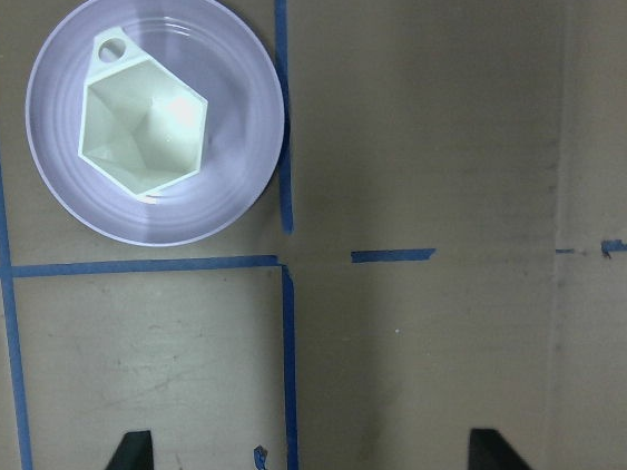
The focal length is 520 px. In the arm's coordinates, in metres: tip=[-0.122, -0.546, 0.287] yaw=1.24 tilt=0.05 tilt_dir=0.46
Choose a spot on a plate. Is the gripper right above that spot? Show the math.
Plate: pixel (177, 25)
Going straight down, the gripper lands at: (276, 269)
Error right in the image ≈ -0.078 m
Error up in the image ≈ 0.199 m
Image right, in the arm's axes = (cos(yaw), sin(yaw)) = (cos(1.24), sin(1.24)) = (0.325, 0.946)
Image up, in the arm's axes = (-sin(yaw), cos(yaw)) = (-0.946, 0.325)
Move = error right × image right + error up × image up = -0.078 × (0.325, 0.946) + 0.199 × (-0.946, 0.325) = (-0.214, -0.009) m
New position = tip + move = (-0.122, -0.546) + (-0.214, -0.009) = (-0.336, -0.555) m
Length of the move = √((-0.214)² + (-0.009)²) = 0.214 m
Lined up (within 0.02 m)? 0.214 ≥ 0.02, so no
